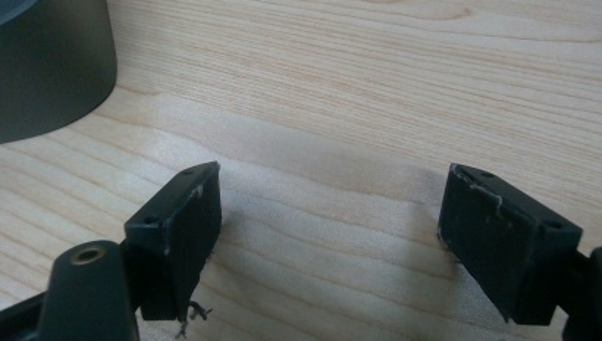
- The spot at pixel (464, 303) is less than 0.06 meters from camera, true? Return JSON.
- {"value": false}
- How far from the camera would you say the spot at pixel (548, 155) is? (in meters) Return JSON.
- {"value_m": 0.155}
- Which object has the greater depth, the spot at pixel (24, 197) or the spot at pixel (502, 215)? Return JSON.
- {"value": "spot at pixel (24, 197)"}
- How far is the spot at pixel (78, 12) from me, looking through this camera? (in meters) Return JSON.
- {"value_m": 0.149}
- Work out whether the spot at pixel (460, 178) or the spot at pixel (419, 275) is the more distant one. Return JSON.
- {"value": "spot at pixel (419, 275)"}
